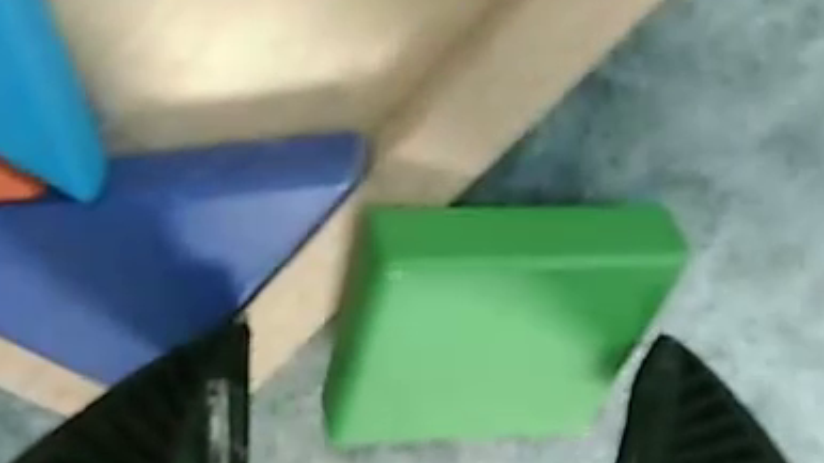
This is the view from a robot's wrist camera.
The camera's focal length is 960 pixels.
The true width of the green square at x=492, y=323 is 3.5cm.
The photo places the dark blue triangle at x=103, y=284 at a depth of 11.3cm.
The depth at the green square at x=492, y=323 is 10.5cm.
